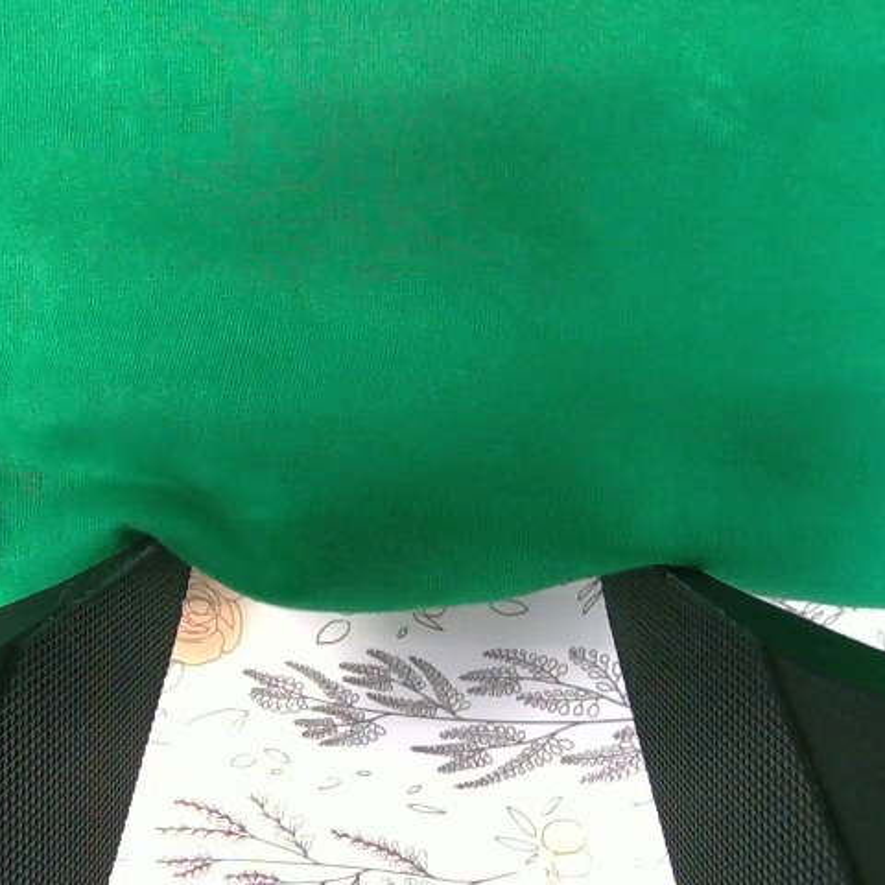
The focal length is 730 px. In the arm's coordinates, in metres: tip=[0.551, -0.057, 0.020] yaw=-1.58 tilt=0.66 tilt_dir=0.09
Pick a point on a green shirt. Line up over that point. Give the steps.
Green shirt: at (380, 303)
Where the gripper would land: (392, 543)
Error right in the picture ~ 0.000 m
Error up in the picture ~ 0.049 m
Picture right, in the arm's axes = (cos(yaw), sin(yaw)) = (cos(-1.58), sin(-1.58)) = (-0.009, -1.000)
Picture up, in the arm's axes = (-sin(yaw), cos(yaw)) = (1.000, -0.009)
Move = error right * picture right + error up * picture up = 0.000 * (-0.009, -1.000) + 0.049 * (1.000, -0.009) = (0.049, 0.000) m
Target = tip + move = (0.551, -0.057) + (0.049, 0.000) = (0.600, -0.057) m
Length of the move = sqrt(0.049**2 + 0.000**2) = 0.049 m
Lined up before the move (within 0.02 m)? 0.049 >= 0.02, so no
